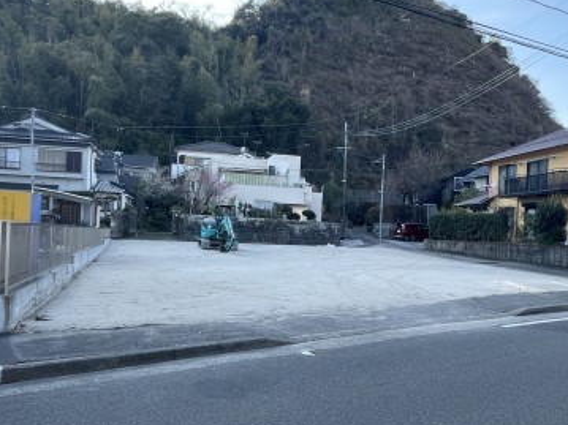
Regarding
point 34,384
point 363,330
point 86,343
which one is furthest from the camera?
point 363,330

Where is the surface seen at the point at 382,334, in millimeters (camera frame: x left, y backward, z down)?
(-1495, -8392, 1853)

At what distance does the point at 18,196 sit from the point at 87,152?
87.3 ft

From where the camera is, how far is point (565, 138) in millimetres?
30840

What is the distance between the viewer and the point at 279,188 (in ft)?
165

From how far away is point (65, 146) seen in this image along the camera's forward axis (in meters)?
40.3

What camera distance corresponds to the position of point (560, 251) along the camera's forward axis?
25424 millimetres

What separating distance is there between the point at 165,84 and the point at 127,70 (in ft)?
12.8

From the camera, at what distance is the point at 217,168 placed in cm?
5001

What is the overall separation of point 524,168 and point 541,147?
2.61m

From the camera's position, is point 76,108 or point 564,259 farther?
point 76,108

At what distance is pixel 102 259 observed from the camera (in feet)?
65.2

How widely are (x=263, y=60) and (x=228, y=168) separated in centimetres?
2952

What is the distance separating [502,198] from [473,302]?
2702 centimetres

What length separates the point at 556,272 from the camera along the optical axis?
880 inches

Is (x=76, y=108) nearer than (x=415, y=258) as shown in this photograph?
No

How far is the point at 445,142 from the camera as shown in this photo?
72317mm

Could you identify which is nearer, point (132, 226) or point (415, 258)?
point (415, 258)

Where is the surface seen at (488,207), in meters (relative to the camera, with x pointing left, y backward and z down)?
(-14.81, -40.04, -0.34)

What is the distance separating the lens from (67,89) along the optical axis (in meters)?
55.4

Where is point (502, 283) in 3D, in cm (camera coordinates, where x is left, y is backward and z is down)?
(-647, -1619, 210)

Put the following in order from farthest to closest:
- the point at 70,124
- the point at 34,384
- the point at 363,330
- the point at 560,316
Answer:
the point at 70,124, the point at 560,316, the point at 363,330, the point at 34,384

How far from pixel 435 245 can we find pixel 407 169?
84.0 ft
